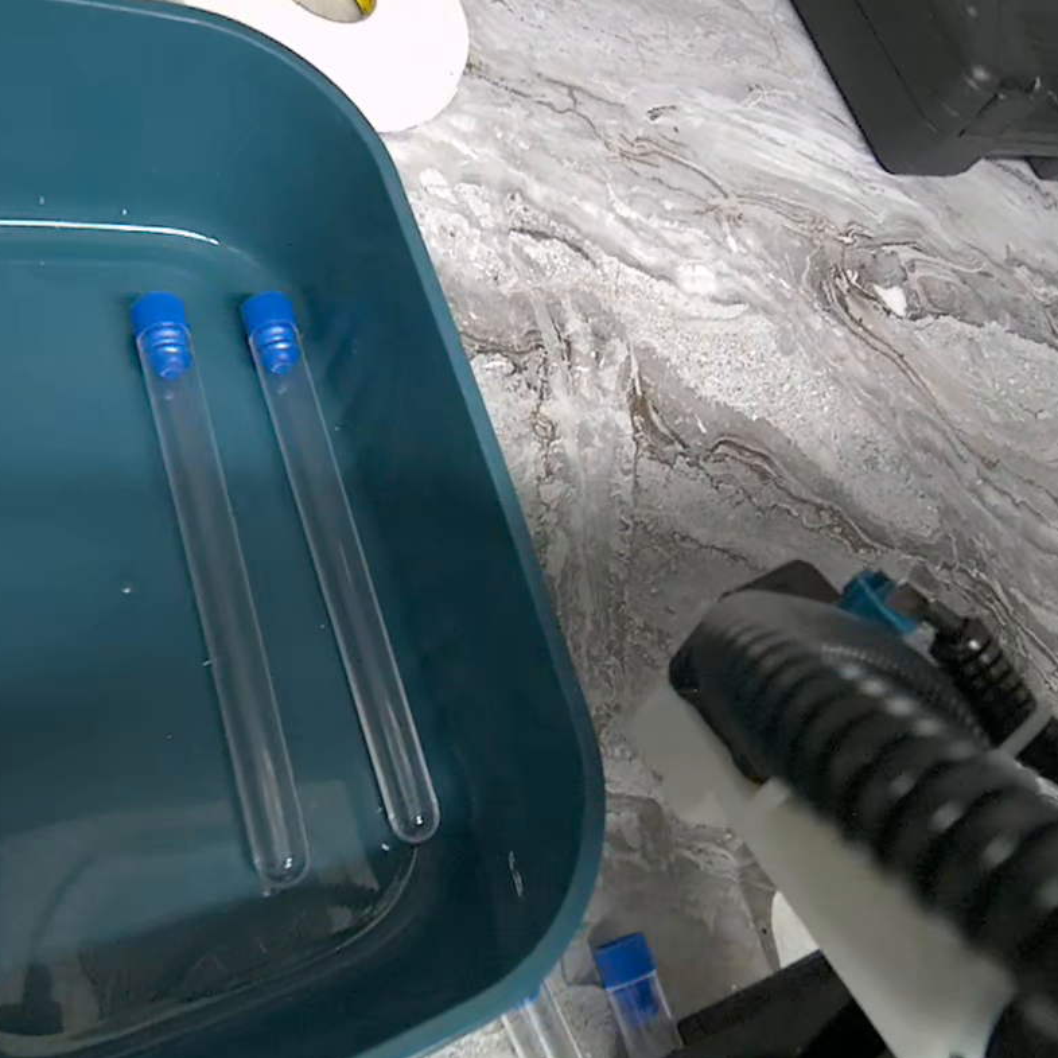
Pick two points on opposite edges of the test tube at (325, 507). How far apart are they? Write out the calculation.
True span ≈ 15.9 cm
Opposite edges: (264, 294), (421, 841)
Span in the image = √((421 − 264)² + (841 − 294)²) = 569 px
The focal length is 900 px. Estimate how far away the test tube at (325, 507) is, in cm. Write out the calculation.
Depth = focal length × true span ÷ span in the image = 900 × 15.9 ÷ 569 = 25.1 cm
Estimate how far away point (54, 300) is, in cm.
25.6
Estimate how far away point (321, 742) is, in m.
0.25
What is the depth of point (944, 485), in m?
0.42
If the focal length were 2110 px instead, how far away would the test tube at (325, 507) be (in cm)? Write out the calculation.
Depth = focal length × true span ÷ span in the image = 2110 × 15.9 ÷ 569 = 59.0 cm
